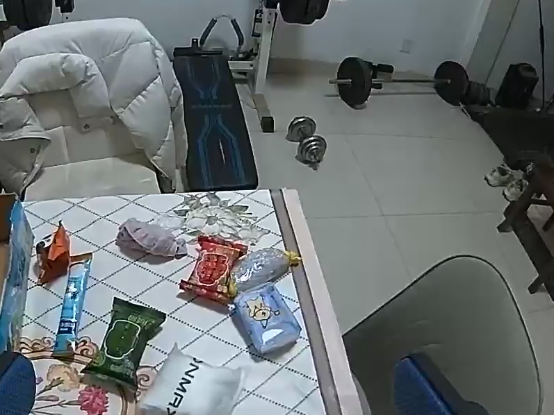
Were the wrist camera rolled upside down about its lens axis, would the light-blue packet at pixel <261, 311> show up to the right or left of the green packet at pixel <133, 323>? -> Left.
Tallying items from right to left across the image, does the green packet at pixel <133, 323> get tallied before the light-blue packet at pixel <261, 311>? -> No.
